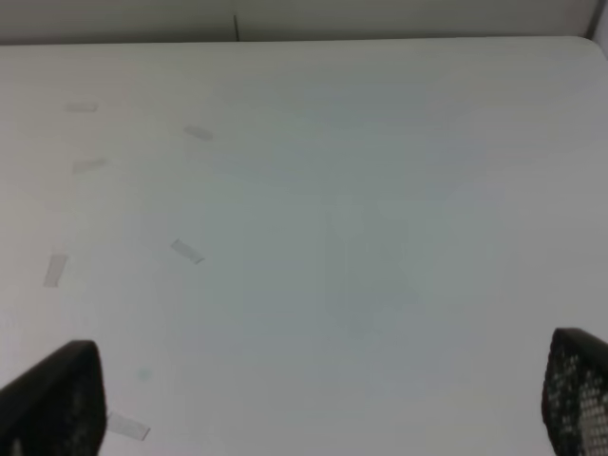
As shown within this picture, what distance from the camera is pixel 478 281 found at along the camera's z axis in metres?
0.448

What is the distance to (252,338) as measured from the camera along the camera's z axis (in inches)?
16.56

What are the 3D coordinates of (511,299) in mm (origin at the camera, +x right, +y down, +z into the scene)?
(154, 54, 437)

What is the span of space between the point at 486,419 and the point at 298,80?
15.83 inches

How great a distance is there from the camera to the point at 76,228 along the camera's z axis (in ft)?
1.632

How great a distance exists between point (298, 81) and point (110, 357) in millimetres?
356

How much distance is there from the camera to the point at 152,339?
42.3 centimetres

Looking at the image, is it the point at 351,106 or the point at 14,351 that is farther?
the point at 351,106

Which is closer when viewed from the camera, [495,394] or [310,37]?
[495,394]

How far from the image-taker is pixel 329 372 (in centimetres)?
40.1

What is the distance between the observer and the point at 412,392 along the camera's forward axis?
1.277ft

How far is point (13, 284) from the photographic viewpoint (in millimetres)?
461

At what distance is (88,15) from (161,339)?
45.6cm

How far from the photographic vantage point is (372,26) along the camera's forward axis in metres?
0.691

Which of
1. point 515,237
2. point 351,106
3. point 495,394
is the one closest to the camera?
point 495,394

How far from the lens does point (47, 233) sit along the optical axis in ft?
1.625

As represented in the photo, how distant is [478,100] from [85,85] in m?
0.419

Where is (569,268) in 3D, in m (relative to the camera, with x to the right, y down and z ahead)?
(0.205, 0.031, 0.455)

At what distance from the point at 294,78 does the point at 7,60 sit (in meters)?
0.336

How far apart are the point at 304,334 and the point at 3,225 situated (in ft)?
0.928

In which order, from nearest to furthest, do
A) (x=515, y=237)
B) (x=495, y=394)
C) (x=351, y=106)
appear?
(x=495, y=394) < (x=515, y=237) < (x=351, y=106)

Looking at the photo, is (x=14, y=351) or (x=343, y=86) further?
(x=343, y=86)

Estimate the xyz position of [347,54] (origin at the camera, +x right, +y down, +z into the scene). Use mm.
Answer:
(47, -198, 663)
